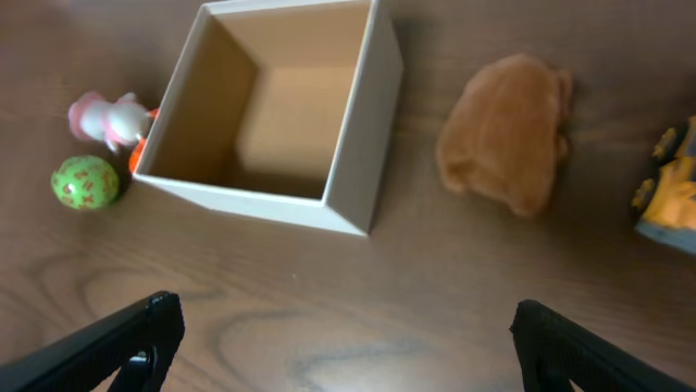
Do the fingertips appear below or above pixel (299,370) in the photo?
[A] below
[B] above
[B]
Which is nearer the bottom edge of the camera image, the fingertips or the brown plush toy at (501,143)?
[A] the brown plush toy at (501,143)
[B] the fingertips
[B]
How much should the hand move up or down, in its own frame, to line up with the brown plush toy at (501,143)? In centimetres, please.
Up by 0.6cm.
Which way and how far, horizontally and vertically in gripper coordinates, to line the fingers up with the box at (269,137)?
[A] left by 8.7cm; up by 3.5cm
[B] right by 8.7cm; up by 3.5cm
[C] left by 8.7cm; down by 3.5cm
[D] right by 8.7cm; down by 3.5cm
[C]
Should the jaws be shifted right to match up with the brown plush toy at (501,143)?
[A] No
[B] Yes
[B]
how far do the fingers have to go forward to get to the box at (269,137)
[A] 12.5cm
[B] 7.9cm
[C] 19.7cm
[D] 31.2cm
[D]
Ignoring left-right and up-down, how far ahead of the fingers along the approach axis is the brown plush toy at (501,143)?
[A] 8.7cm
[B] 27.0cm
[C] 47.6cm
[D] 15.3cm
[D]
